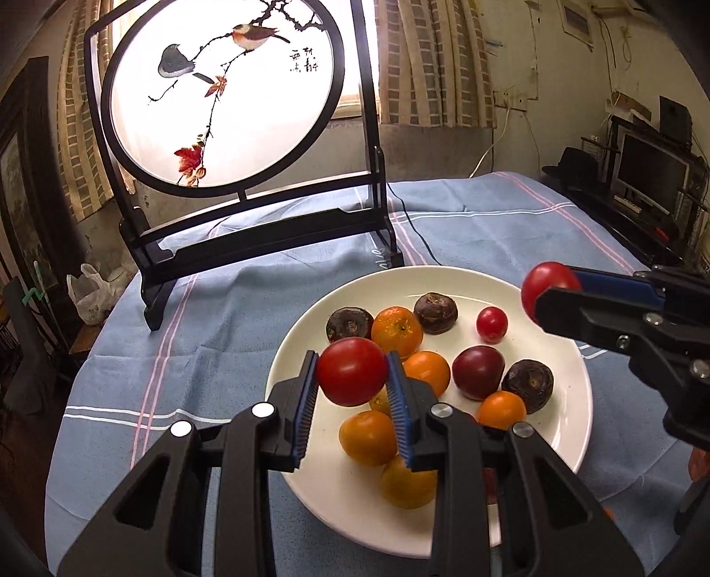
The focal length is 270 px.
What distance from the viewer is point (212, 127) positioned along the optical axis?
0.240m

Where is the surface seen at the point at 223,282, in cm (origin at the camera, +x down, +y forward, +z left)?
(-1.2, 34.9, 17.6)

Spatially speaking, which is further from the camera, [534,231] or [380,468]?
[534,231]

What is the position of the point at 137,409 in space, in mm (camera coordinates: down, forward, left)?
(122, 198, 221)

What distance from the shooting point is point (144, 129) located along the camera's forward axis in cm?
20.5

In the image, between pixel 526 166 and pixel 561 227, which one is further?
pixel 526 166

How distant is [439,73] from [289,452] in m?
0.971

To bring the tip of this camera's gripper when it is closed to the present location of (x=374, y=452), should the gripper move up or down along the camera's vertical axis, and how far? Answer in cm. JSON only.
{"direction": "down", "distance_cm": 6.2}

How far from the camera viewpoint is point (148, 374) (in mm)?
235

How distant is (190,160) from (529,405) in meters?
0.408

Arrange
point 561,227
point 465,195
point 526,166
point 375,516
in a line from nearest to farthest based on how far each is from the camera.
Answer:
point 375,516 → point 561,227 → point 465,195 → point 526,166

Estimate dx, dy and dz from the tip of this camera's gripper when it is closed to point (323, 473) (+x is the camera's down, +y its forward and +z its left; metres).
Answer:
(0.083, 0.018, 0.018)

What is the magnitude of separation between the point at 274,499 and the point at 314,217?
0.313 meters

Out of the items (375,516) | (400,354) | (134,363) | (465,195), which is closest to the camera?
(375,516)

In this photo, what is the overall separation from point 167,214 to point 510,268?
47.00 inches

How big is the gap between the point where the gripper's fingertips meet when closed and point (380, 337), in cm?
8.4

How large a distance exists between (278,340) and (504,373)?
21.7cm

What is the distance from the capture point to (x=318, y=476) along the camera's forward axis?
0.472 feet

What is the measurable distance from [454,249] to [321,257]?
0.607ft

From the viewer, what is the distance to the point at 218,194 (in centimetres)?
28.9

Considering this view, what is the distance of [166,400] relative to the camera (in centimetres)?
21.0

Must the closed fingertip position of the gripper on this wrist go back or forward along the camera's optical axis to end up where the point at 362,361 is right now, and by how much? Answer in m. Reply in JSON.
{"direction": "back", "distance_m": 0.025}

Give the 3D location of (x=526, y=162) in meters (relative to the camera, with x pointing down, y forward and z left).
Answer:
(-0.584, 0.945, -0.793)

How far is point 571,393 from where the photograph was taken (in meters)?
0.151

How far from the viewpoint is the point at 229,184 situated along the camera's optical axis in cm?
28.7

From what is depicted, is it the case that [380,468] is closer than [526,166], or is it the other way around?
[380,468]

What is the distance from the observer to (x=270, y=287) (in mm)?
333
